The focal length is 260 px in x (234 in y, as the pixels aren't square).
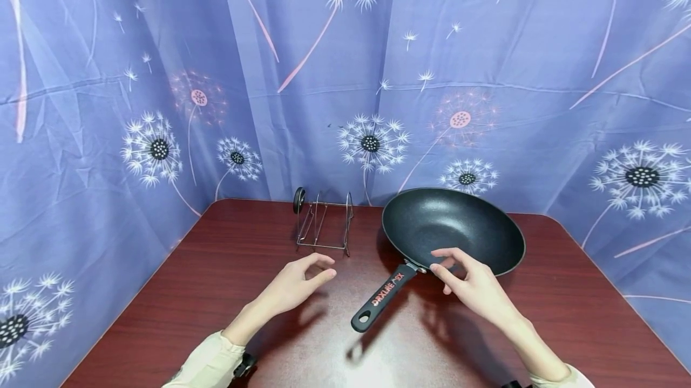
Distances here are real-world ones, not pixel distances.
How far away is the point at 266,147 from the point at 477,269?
0.549 m

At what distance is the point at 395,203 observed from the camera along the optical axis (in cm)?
70.9

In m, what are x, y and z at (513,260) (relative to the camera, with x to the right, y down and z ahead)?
(0.364, 0.157, 0.543)

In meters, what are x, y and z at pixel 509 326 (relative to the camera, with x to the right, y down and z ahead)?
(0.219, 0.194, 0.336)

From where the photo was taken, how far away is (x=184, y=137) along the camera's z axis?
2.142 feet

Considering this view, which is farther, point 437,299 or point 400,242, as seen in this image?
point 400,242

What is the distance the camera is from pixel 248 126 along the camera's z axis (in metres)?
0.628

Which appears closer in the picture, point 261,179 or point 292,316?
point 292,316

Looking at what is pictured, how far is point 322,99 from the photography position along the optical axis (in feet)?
1.831

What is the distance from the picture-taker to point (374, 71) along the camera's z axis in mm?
508

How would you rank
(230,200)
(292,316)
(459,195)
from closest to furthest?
1. (292,316)
2. (459,195)
3. (230,200)

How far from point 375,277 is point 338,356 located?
0.615ft

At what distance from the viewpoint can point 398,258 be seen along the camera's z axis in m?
0.608

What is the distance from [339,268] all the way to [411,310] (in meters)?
0.178

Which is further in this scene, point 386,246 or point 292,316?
point 386,246

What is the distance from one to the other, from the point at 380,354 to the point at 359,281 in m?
0.157

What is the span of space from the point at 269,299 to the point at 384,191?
17.86 inches

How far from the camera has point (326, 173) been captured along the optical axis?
0.706 meters

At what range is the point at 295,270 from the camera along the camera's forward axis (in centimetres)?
42.4

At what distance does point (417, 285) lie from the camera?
54.6cm

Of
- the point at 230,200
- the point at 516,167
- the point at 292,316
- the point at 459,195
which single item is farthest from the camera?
the point at 230,200

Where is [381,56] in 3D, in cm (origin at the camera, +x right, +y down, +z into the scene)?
(7.5, -29.0, 48.8)

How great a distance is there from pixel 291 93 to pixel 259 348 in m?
0.552
